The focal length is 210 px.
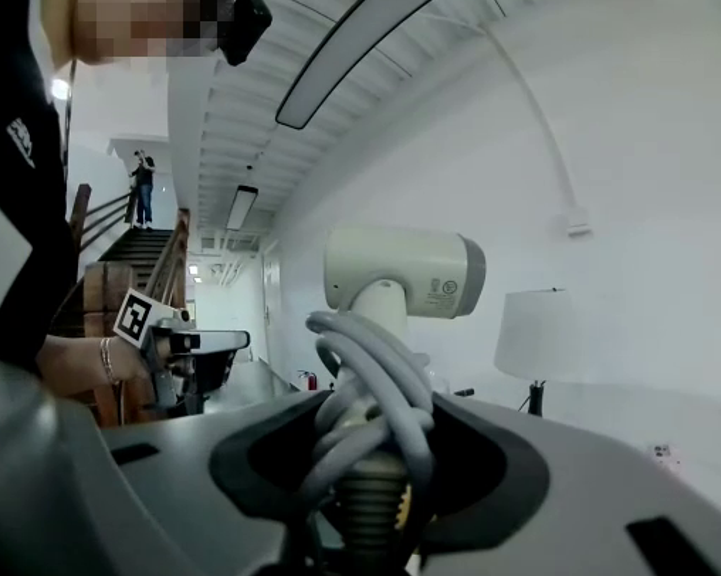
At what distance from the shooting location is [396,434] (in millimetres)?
77

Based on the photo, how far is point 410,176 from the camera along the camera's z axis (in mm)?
1165

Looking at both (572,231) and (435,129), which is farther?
(435,129)

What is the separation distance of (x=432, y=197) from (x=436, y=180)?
95mm

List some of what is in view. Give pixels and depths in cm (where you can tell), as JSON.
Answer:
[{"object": "dryer", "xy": [402, 270], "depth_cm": 12.8}, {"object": "grey cord", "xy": [358, 386]}]

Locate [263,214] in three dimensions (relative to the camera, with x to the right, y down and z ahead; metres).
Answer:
(-1.804, -1.340, 3.738)

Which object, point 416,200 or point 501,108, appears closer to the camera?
point 501,108

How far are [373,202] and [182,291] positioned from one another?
2.73 m

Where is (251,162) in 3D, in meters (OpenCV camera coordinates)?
(-1.253, -1.416, 2.143)

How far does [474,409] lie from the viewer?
0.08 meters

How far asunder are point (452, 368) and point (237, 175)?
302.1 cm

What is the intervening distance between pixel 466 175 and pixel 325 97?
90.8cm

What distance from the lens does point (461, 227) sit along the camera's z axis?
3.001 ft

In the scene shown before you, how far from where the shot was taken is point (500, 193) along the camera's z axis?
2.491 ft

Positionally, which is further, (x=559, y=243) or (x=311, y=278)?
(x=311, y=278)

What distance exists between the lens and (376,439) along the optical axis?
0.08 meters

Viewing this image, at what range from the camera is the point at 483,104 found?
0.77 meters

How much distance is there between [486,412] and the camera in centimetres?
7.4
